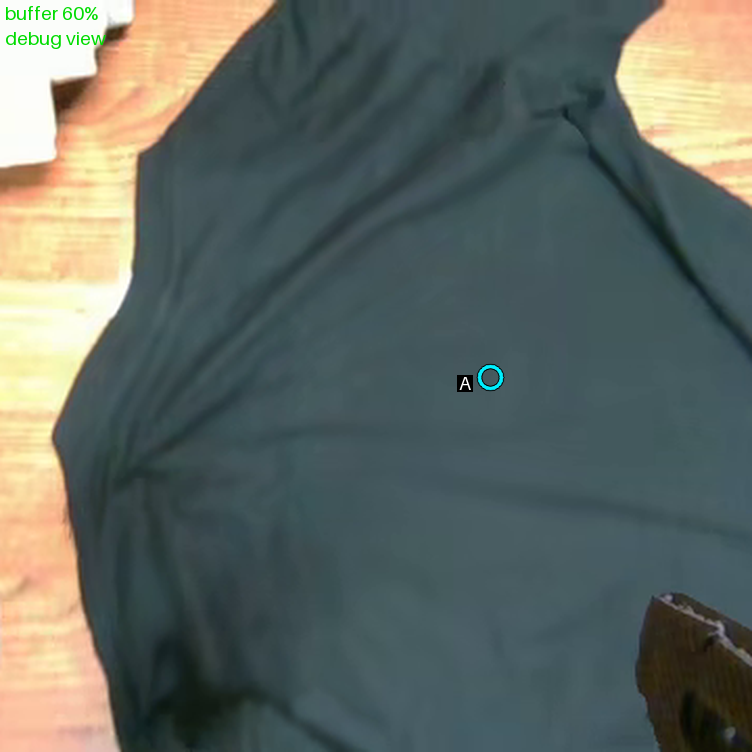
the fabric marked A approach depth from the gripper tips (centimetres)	29.7
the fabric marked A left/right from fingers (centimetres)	right 10.1
